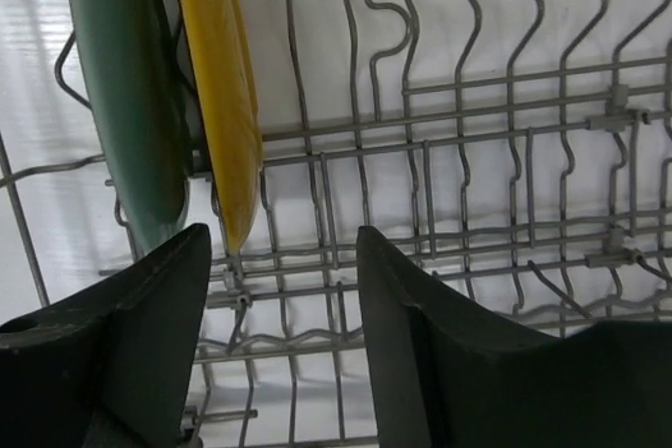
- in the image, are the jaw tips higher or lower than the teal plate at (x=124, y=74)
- In the image, the jaw tips appear lower than the teal plate at (x=124, y=74).
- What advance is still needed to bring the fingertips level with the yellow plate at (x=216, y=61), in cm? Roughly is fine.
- Something like 4 cm.
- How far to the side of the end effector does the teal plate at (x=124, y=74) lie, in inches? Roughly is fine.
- Estimate: 2 in to the left.
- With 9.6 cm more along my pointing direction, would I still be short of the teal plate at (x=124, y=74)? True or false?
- False.
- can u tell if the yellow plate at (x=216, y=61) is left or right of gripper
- The yellow plate at (x=216, y=61)? left.
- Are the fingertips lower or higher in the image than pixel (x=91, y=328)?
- In the image, the fingertips appear higher than pixel (x=91, y=328).
